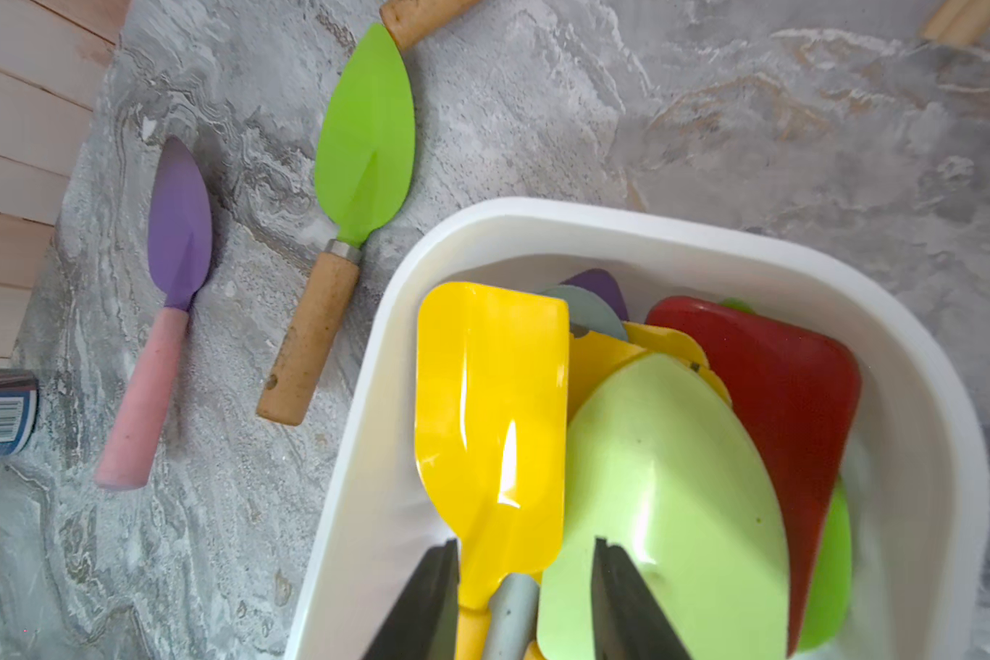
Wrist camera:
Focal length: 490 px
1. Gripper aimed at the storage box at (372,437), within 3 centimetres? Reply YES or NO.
NO.
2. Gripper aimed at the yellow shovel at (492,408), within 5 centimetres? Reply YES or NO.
YES.
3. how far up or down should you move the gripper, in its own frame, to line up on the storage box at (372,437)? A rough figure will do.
3 centimetres down.
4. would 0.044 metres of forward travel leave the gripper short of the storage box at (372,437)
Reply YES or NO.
YES.
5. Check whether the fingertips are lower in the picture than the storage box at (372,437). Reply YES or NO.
YES.
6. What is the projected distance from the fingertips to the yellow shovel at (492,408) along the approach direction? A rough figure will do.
Around 7 centimetres.
